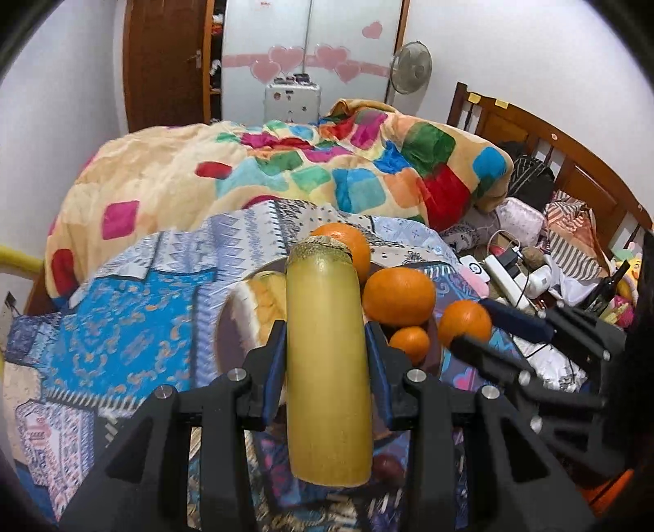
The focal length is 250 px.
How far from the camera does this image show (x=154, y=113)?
1.638m

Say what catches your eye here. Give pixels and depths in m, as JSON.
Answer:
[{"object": "patterned blue cloth", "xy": [122, 311], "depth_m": 0.198}, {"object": "brown plate", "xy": [229, 339], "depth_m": 0.187}, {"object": "colourful blanket", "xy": [286, 163], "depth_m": 0.568}, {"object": "pomelo wedge", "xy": [257, 305], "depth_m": 0.159}]

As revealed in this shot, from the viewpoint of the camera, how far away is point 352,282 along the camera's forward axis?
0.372ft

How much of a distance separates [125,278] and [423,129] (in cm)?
75.4

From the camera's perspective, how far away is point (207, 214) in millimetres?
381

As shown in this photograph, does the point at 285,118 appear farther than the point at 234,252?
Yes

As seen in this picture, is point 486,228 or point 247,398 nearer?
point 247,398

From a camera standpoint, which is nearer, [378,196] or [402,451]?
[402,451]

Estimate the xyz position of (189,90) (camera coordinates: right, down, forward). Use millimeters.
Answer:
(-1274, -1596, 1638)

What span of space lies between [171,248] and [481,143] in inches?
28.07

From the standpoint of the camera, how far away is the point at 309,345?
0.315 feet

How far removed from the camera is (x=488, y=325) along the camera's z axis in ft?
0.414

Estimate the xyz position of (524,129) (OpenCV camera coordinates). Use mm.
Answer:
(1007, -690, 848)

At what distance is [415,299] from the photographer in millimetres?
184

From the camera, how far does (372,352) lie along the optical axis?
95mm

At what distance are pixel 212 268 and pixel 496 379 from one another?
36.9cm

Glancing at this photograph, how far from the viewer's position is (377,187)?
528 millimetres

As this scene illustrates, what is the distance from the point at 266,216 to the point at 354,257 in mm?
202
